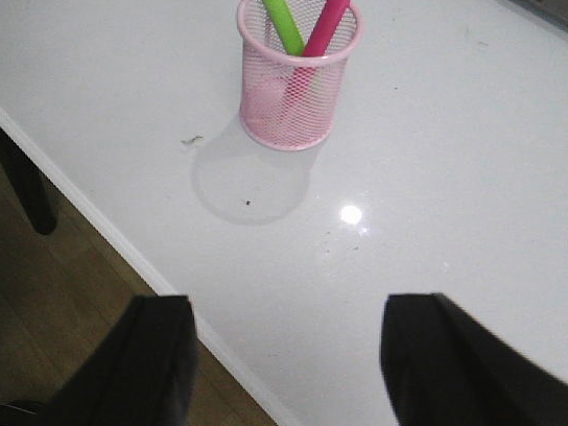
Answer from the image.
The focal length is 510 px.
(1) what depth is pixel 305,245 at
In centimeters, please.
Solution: It's 37.9 centimeters away.
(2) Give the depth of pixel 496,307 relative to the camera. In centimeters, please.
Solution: About 36.9 centimeters.
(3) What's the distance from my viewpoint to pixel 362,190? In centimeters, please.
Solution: 41.0 centimeters from the camera.
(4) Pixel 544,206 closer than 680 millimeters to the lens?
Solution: yes
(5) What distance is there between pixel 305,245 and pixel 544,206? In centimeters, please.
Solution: Somewhere around 19.9 centimeters.
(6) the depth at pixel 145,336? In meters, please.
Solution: 0.097 meters or so.
